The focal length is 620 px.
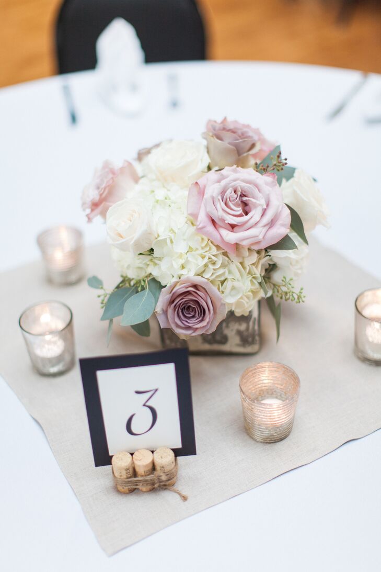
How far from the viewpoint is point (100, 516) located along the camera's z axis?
79cm

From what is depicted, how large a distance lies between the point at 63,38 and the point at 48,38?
2.36m

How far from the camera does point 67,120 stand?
1.70 metres

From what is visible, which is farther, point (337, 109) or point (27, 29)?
point (27, 29)

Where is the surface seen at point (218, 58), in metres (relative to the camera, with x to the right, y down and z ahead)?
(0.17, -1.42, 3.85)

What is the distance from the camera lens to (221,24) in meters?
4.16

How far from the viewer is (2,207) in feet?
4.82

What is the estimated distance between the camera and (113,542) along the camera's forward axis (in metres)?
0.76

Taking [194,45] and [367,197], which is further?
[194,45]

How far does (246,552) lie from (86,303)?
0.60 meters

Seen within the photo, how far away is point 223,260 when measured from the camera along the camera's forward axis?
35.1 inches

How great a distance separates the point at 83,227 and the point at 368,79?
919mm

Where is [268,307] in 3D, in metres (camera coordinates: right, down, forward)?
(0.14, 0.04, 1.12)

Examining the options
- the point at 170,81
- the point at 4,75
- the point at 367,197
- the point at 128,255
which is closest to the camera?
the point at 128,255

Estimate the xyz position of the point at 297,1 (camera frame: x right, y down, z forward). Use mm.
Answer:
(744, -1981, 4297)

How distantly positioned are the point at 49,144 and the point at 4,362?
768mm

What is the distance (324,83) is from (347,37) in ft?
8.23

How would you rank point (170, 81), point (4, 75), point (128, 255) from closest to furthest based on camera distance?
point (128, 255)
point (170, 81)
point (4, 75)

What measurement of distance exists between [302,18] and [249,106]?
285 cm

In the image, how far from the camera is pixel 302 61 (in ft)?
12.5

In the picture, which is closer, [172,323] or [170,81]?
[172,323]

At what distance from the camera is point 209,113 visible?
5.60ft

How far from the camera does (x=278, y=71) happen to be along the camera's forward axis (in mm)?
1821
